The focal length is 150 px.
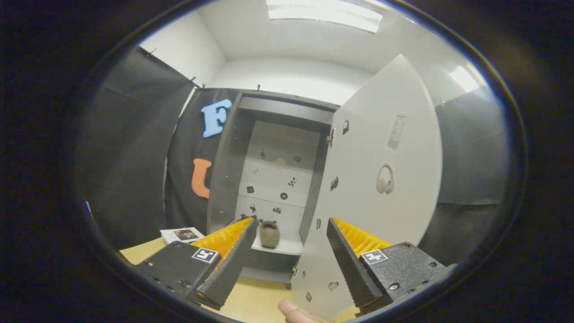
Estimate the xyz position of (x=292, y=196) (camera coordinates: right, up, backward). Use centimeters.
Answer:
(0.6, -16.7, -71.3)

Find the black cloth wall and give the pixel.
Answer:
(134, 170)

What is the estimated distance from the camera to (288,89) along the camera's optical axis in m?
1.387

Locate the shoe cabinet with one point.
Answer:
(273, 179)

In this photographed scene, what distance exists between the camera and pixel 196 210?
2.989 feet

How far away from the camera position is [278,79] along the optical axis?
1.422m

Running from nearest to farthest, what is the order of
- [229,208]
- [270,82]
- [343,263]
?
[343,263]
[229,208]
[270,82]

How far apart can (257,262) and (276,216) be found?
31.1 cm

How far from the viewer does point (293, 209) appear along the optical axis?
70.8 centimetres

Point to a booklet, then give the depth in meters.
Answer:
(181, 234), 0.608 meters

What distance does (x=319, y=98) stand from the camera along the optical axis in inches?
53.26

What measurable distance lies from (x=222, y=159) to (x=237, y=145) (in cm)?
13.7

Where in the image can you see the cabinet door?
(381, 179)

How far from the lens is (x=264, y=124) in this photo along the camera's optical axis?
738 mm

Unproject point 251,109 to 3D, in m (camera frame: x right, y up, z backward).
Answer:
(-0.140, 0.238, -0.476)

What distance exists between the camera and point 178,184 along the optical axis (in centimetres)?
90.3

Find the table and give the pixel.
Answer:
(251, 300)

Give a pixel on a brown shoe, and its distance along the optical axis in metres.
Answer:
[270,234], 0.517 metres

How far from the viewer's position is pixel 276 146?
0.733 m

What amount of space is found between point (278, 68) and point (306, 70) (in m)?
0.354

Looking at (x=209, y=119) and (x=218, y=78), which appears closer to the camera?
(x=209, y=119)

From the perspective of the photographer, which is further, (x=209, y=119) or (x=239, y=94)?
(x=209, y=119)

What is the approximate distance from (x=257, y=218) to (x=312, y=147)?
1.646 ft
